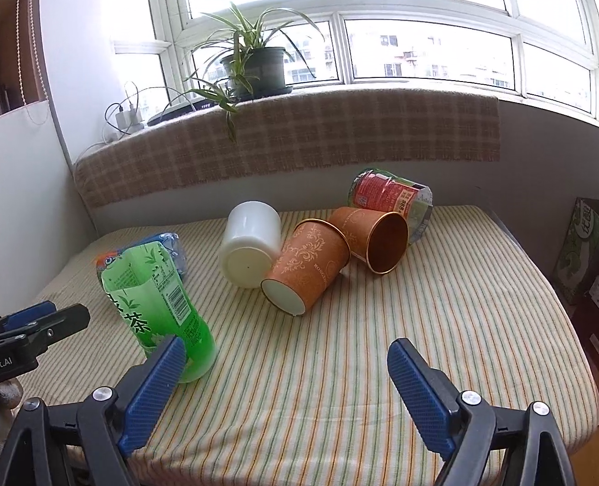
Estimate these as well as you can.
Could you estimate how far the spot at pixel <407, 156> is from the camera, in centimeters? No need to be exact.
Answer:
46
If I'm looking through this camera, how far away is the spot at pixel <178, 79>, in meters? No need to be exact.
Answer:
1.04
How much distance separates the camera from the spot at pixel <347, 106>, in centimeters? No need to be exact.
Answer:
43
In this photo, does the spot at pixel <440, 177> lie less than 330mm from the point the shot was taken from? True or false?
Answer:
false
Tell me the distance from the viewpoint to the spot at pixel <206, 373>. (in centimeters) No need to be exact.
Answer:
23
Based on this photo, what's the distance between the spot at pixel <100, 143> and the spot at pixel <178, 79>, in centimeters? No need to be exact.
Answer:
64
